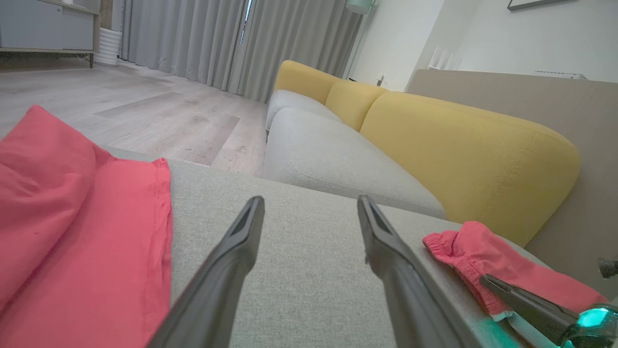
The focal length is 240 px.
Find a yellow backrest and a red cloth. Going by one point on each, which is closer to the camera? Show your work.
Yellow backrest: at (494, 163), depth ≈ 70.7 cm
Red cloth: at (61, 310), depth ≈ 14.0 cm
Compare the depths: 14.0 < 70.7
Closer: red cloth
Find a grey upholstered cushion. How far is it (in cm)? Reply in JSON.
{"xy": [322, 158], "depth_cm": 71.8}
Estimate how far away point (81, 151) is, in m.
0.244
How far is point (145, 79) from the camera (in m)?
2.430
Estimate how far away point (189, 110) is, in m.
1.940
